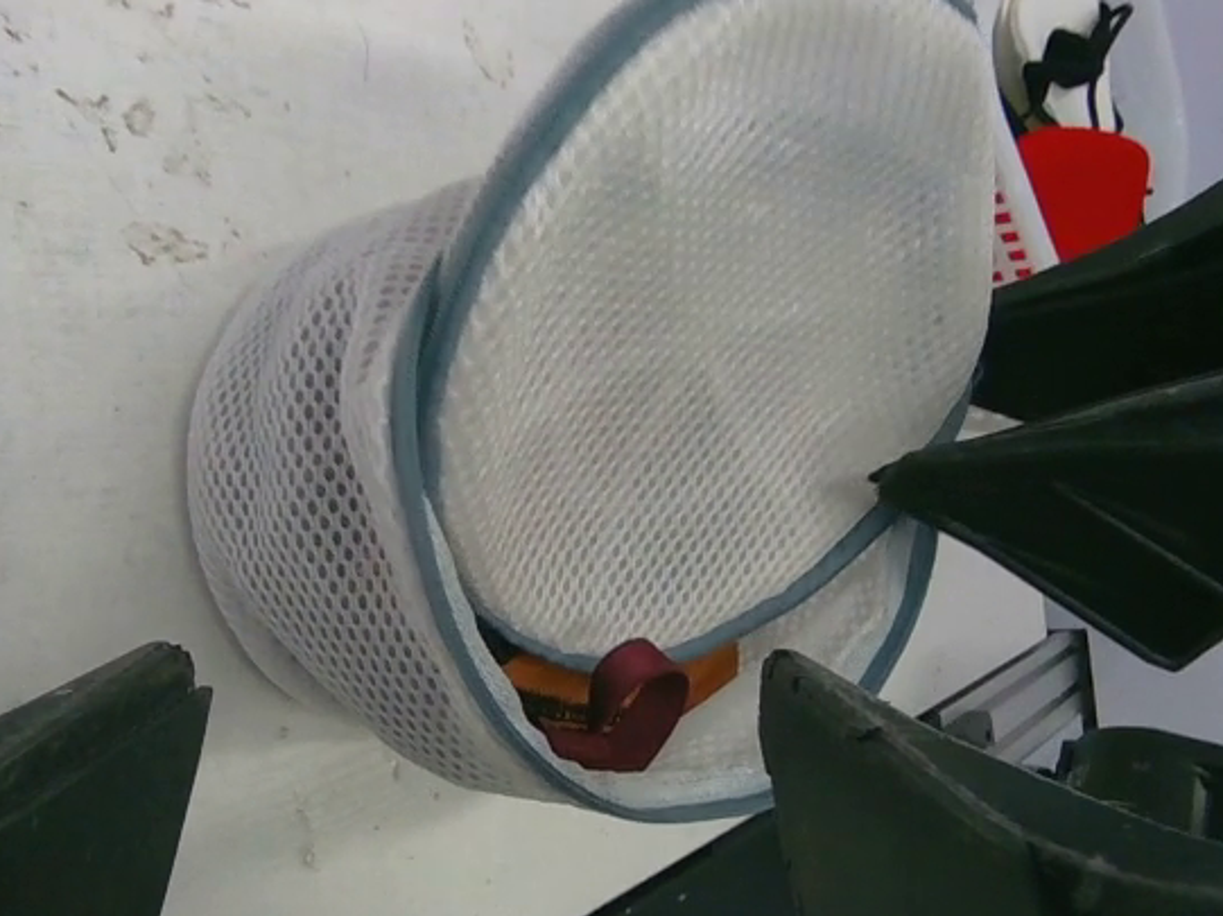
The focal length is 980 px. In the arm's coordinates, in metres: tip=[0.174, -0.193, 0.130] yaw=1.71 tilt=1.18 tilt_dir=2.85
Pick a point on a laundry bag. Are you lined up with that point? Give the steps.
Laundry bag: at (564, 394)
Spot straight below the gripper: (124, 664)
Error right in the picture ≈ 0.037 m
Error up in the picture ≈ 0.052 m
Picture right, in the arm's axes = (cos(yaw), sin(yaw)) = (cos(1.71), sin(1.71)) = (-0.139, 0.990)
Picture up, in the arm's axes = (-sin(yaw), cos(yaw)) = (-0.990, -0.139)
Move = error right * picture right + error up * picture up = 0.037 * (-0.139, 0.990) + 0.052 * (-0.990, -0.139) = (-0.057, 0.029) m
Target = tip + move = (0.174, -0.193) + (-0.057, 0.029) = (0.117, -0.164) m
Distance to move = sqrt((-0.057)^2 + 0.029^2) = 0.064 m
Lined up (within 0.02 m)? 0.064 >= 0.02, so no
